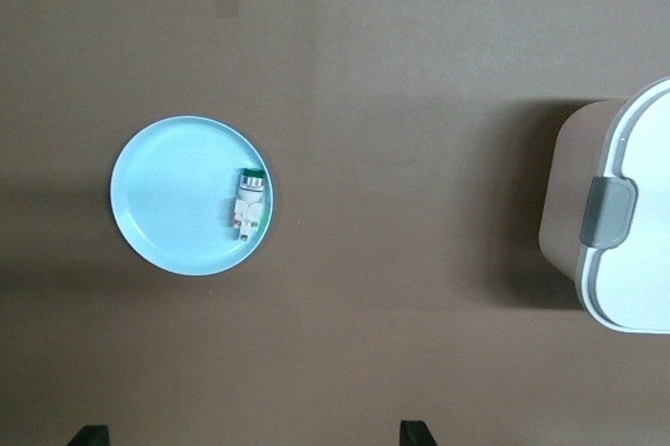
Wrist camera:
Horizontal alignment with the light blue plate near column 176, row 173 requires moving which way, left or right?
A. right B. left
B.
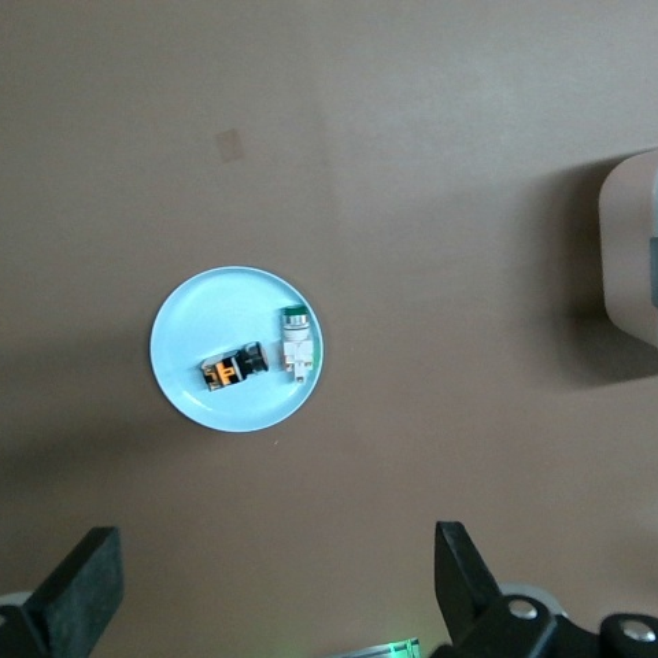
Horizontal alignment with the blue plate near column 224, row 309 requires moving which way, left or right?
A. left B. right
A.
